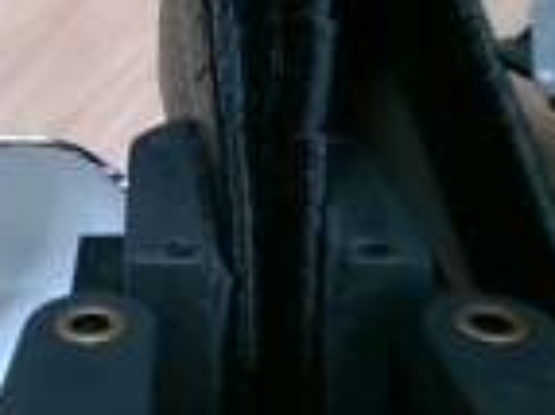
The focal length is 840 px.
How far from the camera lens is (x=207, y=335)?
0.261 feet

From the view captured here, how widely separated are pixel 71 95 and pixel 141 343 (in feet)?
1.208

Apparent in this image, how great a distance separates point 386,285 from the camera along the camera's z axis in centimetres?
8.0

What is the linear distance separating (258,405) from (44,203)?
0.823ft

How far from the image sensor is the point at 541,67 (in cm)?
32.5

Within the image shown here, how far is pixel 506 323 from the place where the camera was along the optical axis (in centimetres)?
7.7

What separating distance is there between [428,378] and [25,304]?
0.979 ft

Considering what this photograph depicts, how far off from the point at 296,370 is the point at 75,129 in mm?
345

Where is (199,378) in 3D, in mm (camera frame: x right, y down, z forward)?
(-8, 16, 80)

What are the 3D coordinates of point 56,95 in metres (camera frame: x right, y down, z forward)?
(-0.113, -0.057, 0.417)

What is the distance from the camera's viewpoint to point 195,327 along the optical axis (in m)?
0.079

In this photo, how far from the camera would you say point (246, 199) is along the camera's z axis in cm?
8.7

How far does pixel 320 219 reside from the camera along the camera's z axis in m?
0.087

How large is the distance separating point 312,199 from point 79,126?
0.342 metres

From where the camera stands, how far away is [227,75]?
8.8 cm

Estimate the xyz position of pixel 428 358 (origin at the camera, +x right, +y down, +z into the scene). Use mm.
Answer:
(12, 12, 73)

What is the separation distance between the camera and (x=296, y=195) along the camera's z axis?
8.8 centimetres
